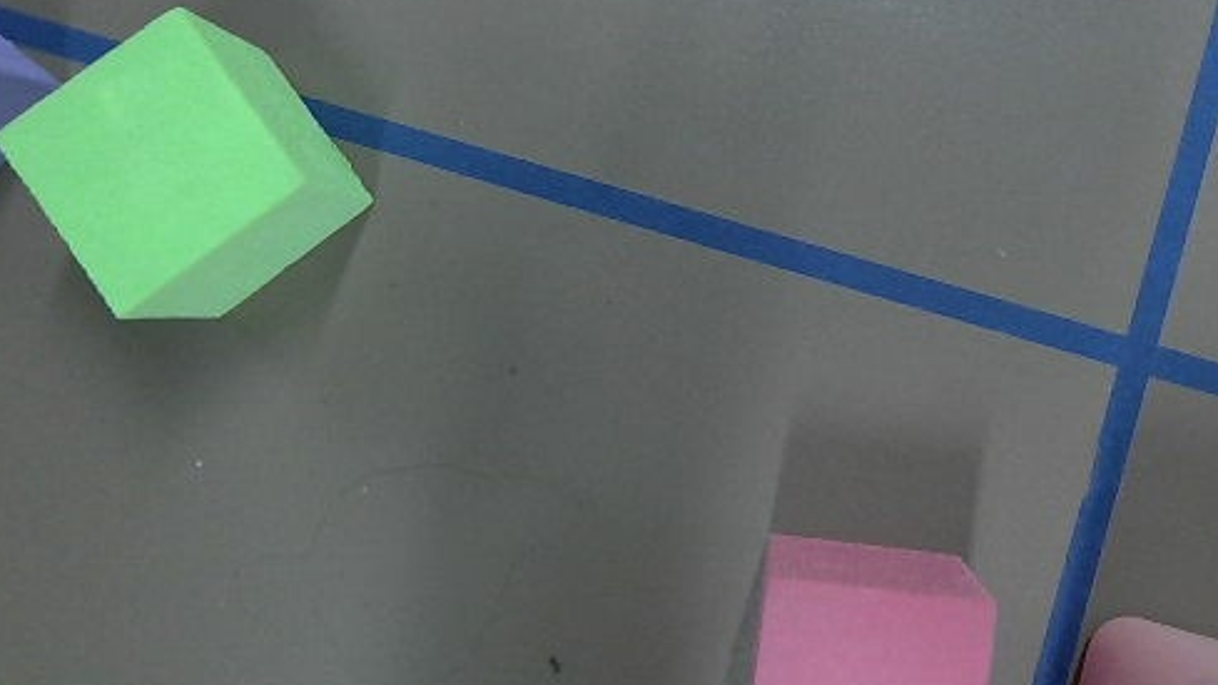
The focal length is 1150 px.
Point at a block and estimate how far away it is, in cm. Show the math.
Position in the image: (178, 163)
Edge pixels: (101, 57), (262, 282)
Size in pixels = sqrt((262 - 101)**2 + (282 - 57)**2) = 277 px
True size ~ 7.8 cm
Depth = focal length * true size / size in pixels = 1150 * 7.8 / 277 = 32.4 cm
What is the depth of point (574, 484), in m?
0.36
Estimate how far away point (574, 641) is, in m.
0.35
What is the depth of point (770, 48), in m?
0.37
